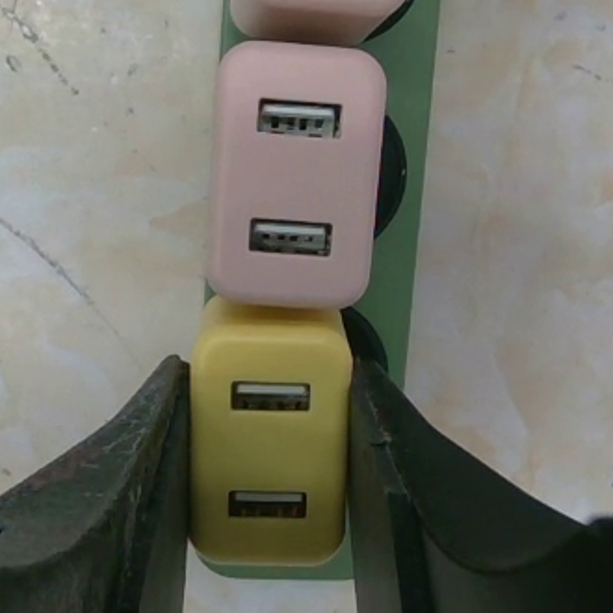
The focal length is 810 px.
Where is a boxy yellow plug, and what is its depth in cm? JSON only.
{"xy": [268, 359], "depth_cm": 12.6}
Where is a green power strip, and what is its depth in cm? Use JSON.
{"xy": [400, 49], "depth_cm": 17.0}
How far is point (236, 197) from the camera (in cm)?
12.1
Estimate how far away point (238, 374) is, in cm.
12.6
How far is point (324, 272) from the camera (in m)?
0.124
